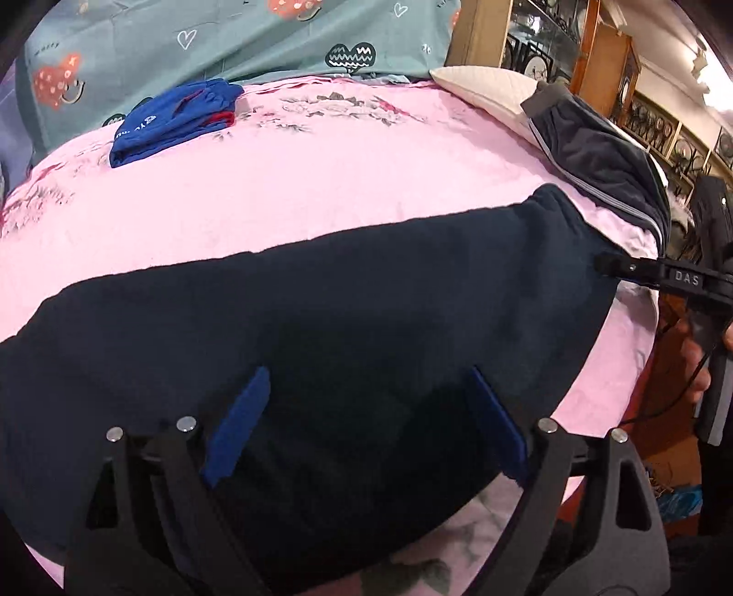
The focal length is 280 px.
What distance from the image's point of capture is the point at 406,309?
0.128 meters

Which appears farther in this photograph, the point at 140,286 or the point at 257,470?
the point at 140,286

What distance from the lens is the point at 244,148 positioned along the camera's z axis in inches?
11.51

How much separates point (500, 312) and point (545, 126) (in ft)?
1.711

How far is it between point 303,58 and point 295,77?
6.4cm

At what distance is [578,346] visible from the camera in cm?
12.8

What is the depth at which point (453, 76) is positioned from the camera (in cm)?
61.1

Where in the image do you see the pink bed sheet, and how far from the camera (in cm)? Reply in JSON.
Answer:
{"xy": [321, 174], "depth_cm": 26.0}

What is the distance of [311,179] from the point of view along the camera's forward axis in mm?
252

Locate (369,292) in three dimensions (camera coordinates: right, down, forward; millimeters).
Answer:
(1, 0, 131)

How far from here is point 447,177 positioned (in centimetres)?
29.5

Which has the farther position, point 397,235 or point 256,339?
point 397,235

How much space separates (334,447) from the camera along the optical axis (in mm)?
94

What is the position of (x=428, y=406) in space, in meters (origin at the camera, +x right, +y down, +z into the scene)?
(0.025, 0.046, 0.106)

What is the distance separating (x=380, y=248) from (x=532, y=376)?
103mm

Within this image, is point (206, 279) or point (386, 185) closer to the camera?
point (206, 279)

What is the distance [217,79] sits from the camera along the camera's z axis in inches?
13.35

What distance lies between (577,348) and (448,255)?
9.7cm
